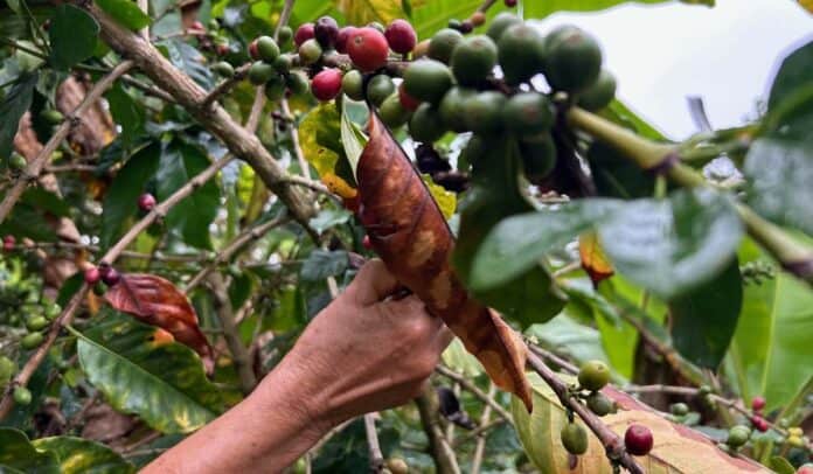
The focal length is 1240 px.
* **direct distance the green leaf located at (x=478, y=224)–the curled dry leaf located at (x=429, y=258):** 8.2cm.
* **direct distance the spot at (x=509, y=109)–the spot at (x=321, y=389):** 26.9cm.
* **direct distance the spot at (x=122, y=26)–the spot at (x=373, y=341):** 25.4cm.
